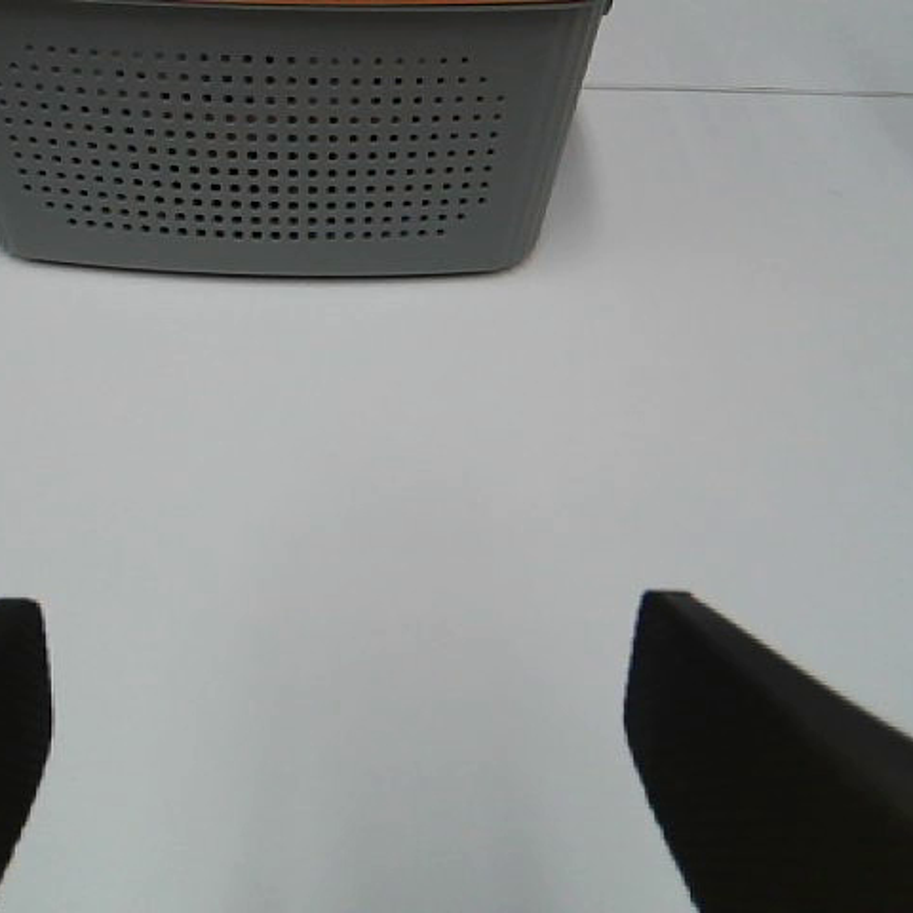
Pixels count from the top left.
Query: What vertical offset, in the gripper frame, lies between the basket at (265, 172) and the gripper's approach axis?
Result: 1.8 centimeters up.
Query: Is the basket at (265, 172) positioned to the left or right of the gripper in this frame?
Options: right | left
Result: left
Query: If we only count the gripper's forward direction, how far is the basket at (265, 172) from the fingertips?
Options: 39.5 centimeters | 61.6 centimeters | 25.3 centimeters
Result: 39.5 centimeters
